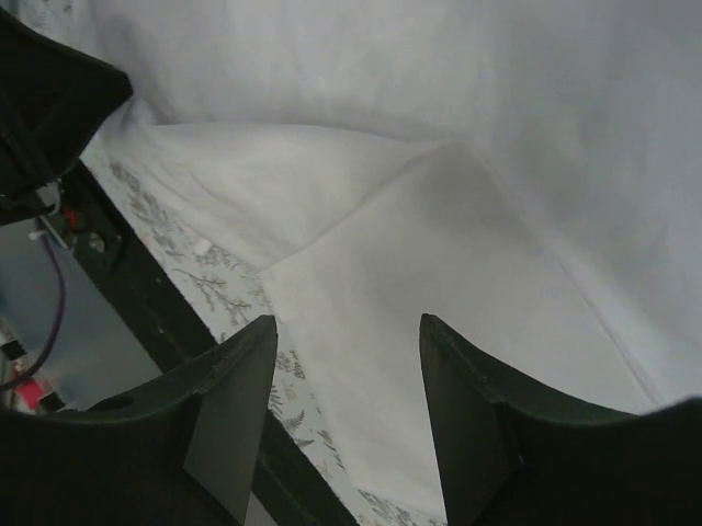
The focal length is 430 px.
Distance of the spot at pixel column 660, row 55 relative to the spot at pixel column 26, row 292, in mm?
Approximately 696 millimetres.
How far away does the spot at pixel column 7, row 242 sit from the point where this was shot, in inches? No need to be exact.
Approximately 21 inches.
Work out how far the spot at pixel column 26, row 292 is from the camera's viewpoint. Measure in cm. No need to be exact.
Approximately 57 centimetres.
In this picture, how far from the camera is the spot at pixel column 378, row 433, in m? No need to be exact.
Approximately 0.29 metres.
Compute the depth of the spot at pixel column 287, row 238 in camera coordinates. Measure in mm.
Approximately 253 millimetres.
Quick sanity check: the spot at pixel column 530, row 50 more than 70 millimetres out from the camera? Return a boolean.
True
